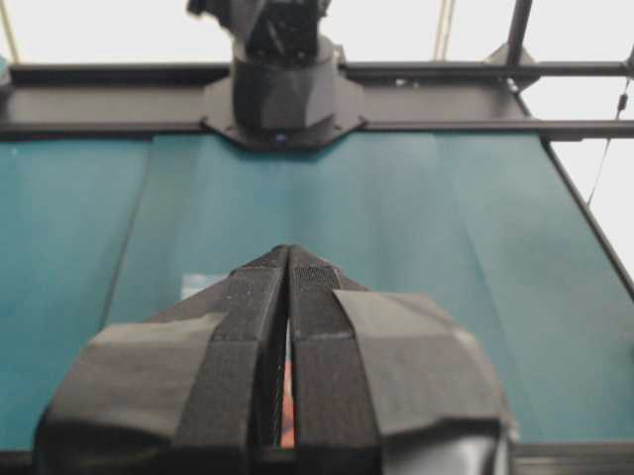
Which is further off, pixel (516, 121) or pixel (134, 211)?
Pixel (516, 121) is farther.
Give me the range from the camera to pixel (601, 427). Report lengths in meters. Round it.
Roughly 0.42 m.
how far away is pixel (265, 68) from the camera in this shot
Report lengths in meters. Round it.
0.66 m.
What depth does the camera see pixel (356, 426) at? Report lengths in meters. Round it.
Roughly 0.07 m from the viewpoint.
Under 0.39 m from the camera, pixel (127, 270)?
no
Need depth of pixel (561, 261) from the camera. Report lengths in meters. Round it.
Somewhere near 0.56 m.
Find the distance between pixel (561, 261) and pixel (127, 270). Report lengths in meters. Round it.
Best guess: 0.38 m.
